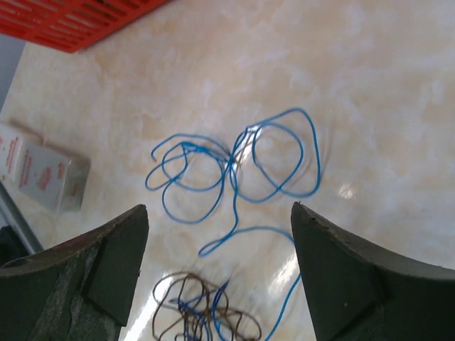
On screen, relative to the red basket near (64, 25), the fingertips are lower.
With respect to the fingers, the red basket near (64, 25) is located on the left.
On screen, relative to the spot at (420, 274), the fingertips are higher.
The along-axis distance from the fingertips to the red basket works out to 23.9 cm.
